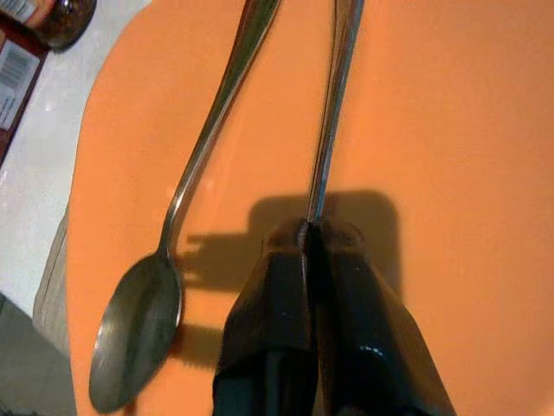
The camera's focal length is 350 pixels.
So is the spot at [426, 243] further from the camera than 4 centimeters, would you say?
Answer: Yes
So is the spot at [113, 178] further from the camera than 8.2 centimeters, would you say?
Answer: Yes
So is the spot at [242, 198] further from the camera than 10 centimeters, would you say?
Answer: Yes
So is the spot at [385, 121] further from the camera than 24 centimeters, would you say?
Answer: No
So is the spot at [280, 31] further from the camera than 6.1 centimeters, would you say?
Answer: Yes
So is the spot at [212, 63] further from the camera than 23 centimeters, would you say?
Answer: No
